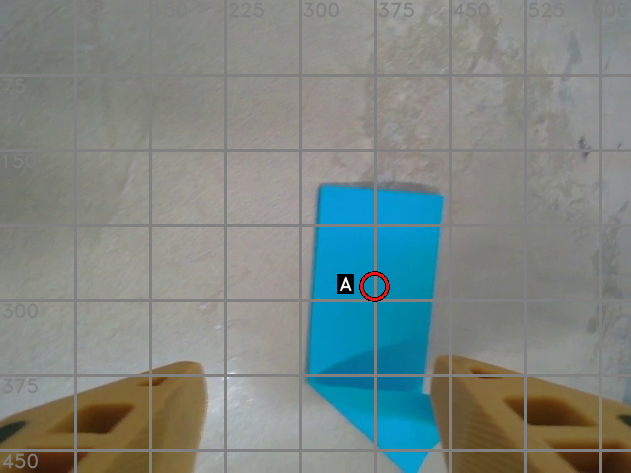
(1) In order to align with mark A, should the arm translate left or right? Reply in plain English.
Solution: Easy: right.
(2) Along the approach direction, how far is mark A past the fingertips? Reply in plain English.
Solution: Mark A is 11.6 centimetres ahead.
